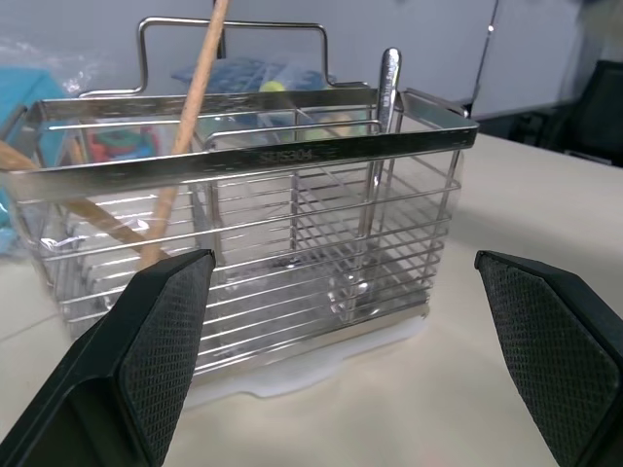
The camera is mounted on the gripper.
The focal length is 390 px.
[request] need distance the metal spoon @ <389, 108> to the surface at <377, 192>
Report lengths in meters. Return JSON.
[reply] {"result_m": 0.060}
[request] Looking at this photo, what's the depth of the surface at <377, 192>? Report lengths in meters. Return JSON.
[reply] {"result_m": 0.205}
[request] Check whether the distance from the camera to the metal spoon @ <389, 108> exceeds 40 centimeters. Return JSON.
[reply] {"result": false}
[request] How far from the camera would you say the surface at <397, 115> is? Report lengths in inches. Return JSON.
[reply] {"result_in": 9.2}
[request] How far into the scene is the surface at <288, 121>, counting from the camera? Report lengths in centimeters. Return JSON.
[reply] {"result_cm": 23.7}
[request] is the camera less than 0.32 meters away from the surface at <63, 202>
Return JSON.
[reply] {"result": true}
